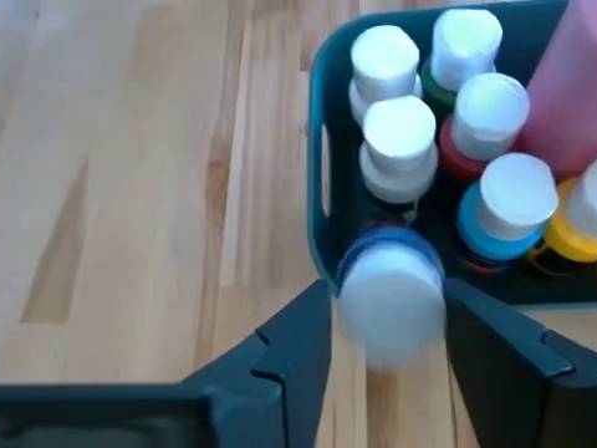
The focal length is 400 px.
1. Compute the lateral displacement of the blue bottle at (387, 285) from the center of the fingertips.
Left by 0.3 cm.
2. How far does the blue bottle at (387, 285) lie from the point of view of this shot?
9.6 cm.
